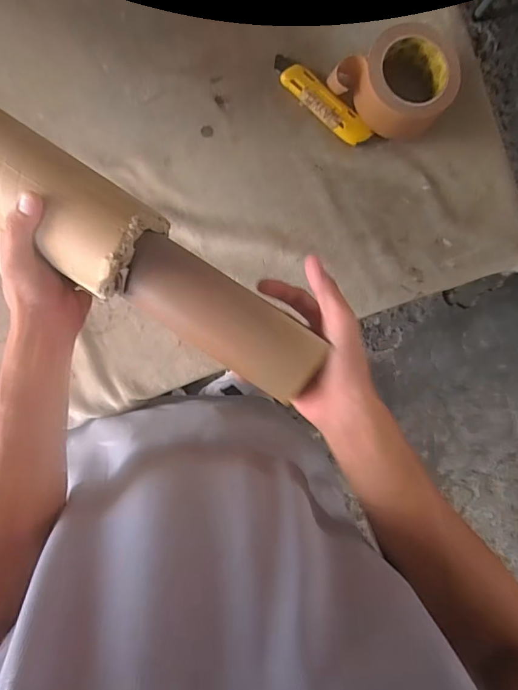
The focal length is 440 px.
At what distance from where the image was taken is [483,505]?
4.482 ft

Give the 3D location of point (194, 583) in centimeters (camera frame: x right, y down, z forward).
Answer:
(-3.3, 12.3, 22.9)

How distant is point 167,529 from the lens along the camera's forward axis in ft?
0.905

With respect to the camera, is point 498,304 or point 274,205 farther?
point 498,304

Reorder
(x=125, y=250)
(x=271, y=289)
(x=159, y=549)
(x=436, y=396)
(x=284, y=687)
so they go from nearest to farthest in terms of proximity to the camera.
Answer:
(x=284, y=687) < (x=159, y=549) < (x=125, y=250) < (x=271, y=289) < (x=436, y=396)

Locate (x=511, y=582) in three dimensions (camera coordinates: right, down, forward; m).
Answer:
(0.182, 0.172, 0.320)

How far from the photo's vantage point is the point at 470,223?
0.570 m

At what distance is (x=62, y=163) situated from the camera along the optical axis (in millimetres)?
337

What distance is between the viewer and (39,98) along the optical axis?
54.2 cm

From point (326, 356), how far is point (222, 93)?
0.403 m

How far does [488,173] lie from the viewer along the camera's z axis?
1.844 ft

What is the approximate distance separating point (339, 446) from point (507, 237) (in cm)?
41.4

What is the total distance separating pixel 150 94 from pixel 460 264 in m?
0.448

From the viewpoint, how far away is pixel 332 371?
33.1 cm

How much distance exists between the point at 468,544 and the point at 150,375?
393 millimetres

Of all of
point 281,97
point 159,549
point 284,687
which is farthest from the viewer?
point 281,97

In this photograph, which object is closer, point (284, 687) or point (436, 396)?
point (284, 687)

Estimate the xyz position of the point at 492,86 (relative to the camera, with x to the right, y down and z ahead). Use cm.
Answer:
(70.7, -78.4, 134.3)

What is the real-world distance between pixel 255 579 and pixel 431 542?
15.6cm

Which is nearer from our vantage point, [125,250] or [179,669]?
[179,669]

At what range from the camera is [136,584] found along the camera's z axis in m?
0.226

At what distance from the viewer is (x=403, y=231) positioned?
1.860 feet

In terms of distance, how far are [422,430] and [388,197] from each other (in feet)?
2.864
